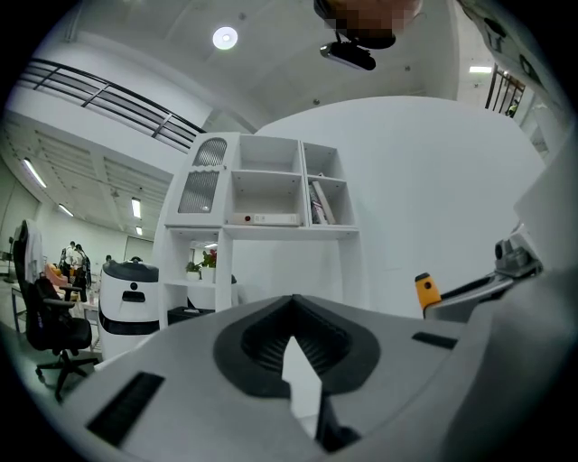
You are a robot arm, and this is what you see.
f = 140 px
what depth is the spot at (315, 176) at
Round it.
Approximately 75 cm.
Depth of the spot at (362, 261) from the viewer? Round it.
That's 66 cm.
If I'm looking through this camera, how far away is the spot at (276, 282)? Round it.
About 123 cm from the camera.
I want to know how far the spot at (398, 123) is from the spot at (254, 226). Round it.
Just about 153 cm.
Estimate how far from the lens the spot at (398, 123) is. Round it.
Close to 85 cm.
I'd like the distance from the camera to the spot at (223, 272). Round it.
I'd say 56 cm.
How far is the spot at (254, 226) from where the picture was taken? Round it.
Around 60 cm.
